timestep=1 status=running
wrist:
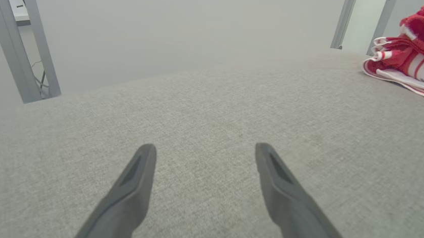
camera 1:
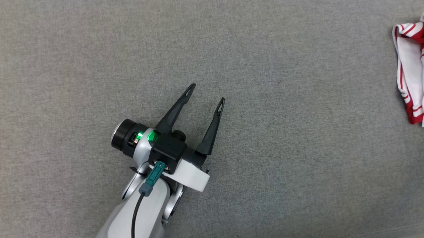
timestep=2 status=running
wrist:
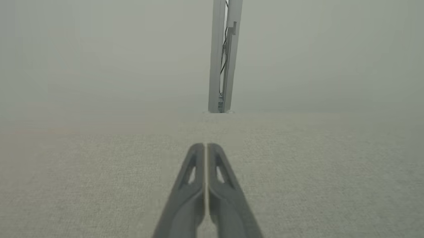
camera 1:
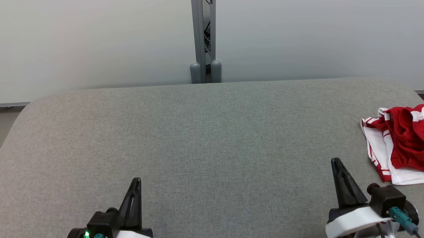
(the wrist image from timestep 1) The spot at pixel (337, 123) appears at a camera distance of 219 mm.
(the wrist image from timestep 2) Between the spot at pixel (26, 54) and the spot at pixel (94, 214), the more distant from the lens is the spot at pixel (26, 54).
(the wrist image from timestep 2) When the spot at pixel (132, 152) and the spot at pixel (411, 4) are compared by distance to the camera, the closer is the spot at pixel (132, 152).
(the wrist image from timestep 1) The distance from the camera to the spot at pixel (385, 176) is 164 mm.
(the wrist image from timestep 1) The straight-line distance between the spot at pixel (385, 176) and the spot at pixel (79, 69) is 571 mm.
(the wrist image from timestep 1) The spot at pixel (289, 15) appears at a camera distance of 816 mm.
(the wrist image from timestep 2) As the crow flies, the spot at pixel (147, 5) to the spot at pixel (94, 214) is 578 mm.
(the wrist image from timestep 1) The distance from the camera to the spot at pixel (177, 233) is 118 mm.
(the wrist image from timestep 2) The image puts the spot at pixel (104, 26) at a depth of 667 mm.
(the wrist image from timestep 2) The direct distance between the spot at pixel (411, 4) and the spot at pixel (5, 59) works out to 1156 mm.
